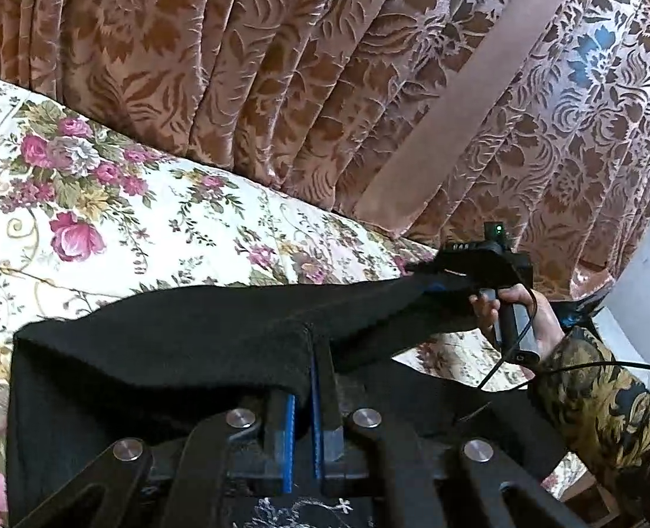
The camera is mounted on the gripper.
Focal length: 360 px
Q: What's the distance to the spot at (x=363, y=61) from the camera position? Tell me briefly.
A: The spot at (x=363, y=61) sits about 0.463m away.
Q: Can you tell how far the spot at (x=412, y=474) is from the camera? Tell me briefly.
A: 0.065m from the camera.
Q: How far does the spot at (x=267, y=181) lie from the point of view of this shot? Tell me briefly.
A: It's about 0.586m away.
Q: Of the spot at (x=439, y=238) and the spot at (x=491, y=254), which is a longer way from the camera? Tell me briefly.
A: Probably the spot at (x=439, y=238).
